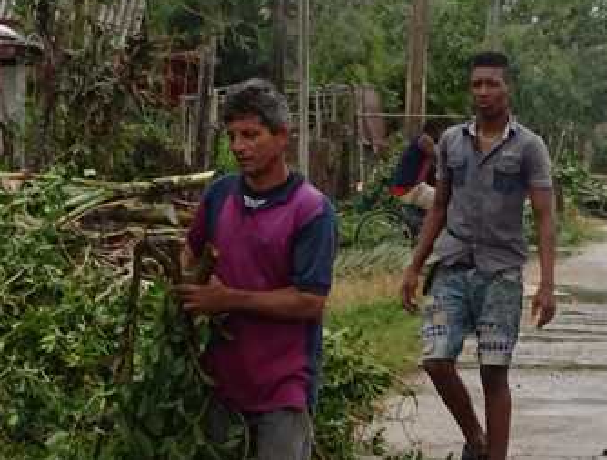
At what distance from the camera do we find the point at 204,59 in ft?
85.1

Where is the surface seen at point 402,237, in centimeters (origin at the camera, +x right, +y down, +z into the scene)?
(117, 9, 2485)

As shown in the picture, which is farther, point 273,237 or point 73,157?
point 73,157

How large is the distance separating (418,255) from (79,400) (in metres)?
1.72

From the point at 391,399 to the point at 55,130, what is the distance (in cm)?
1047

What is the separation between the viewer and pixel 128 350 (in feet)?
21.9

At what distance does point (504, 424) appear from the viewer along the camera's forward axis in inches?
360

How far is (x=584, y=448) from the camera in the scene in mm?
10912

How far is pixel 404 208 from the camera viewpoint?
80.8 feet

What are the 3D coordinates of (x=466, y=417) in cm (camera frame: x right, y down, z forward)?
(72, 83, 935)

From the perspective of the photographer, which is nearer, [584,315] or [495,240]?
[495,240]

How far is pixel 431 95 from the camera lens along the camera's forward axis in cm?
4419

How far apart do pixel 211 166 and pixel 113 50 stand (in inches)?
166

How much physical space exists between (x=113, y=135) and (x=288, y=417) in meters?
16.9

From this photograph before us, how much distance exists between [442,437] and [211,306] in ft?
17.2

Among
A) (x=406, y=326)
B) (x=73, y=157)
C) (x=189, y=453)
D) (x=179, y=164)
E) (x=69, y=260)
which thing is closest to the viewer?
(x=189, y=453)

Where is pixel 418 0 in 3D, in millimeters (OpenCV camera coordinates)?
(1745, -3462, 31559)

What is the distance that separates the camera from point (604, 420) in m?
12.0

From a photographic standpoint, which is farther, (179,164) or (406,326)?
(179,164)

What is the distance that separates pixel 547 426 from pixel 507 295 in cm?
267

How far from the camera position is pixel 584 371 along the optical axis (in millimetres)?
14393

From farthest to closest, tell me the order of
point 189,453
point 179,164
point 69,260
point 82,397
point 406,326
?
1. point 179,164
2. point 406,326
3. point 69,260
4. point 82,397
5. point 189,453

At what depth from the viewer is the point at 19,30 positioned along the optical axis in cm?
3259
